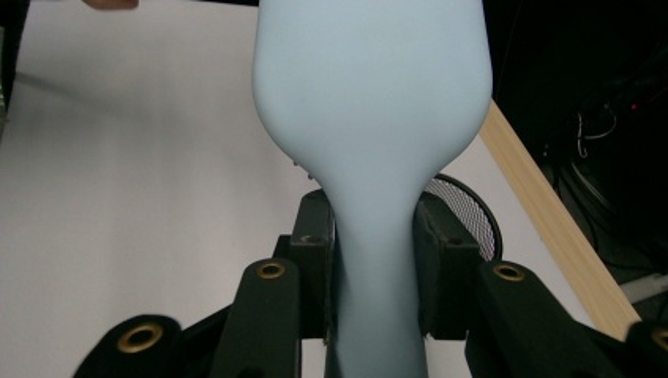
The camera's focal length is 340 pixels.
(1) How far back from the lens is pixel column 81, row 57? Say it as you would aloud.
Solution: Thirty-six centimetres.
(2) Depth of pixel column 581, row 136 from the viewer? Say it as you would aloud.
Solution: One hundred thirty-nine centimetres.
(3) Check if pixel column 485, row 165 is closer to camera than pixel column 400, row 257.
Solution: No.
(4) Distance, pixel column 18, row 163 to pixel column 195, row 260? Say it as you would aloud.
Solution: Seventeen centimetres.
